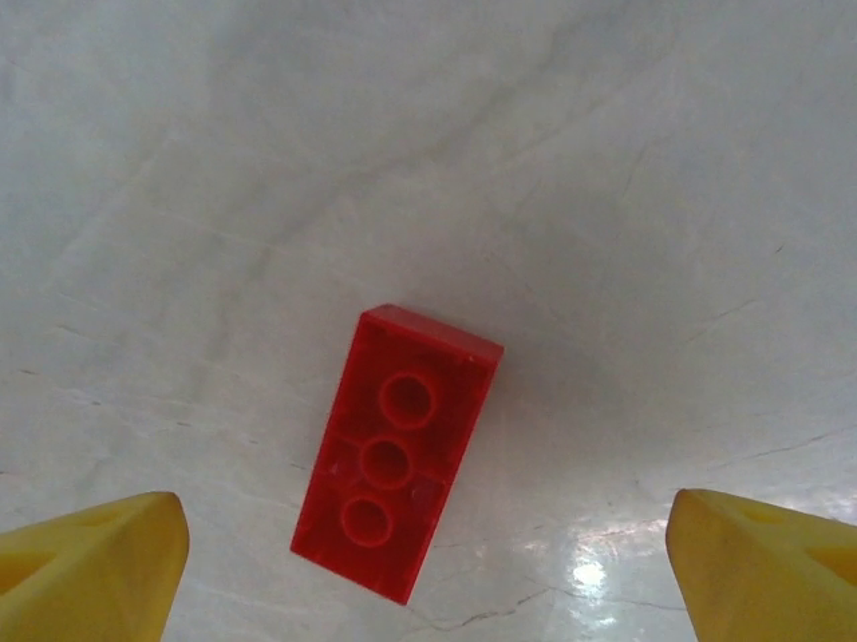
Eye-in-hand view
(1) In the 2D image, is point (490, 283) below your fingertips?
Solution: No.
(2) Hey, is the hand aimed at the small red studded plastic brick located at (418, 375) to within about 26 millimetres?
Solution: yes
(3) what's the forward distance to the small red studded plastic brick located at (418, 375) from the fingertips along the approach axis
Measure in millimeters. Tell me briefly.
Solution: 28 millimetres in the pointing direction.
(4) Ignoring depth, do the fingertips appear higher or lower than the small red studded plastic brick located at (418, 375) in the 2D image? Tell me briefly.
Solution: The fingertips are lower in the 2D image.
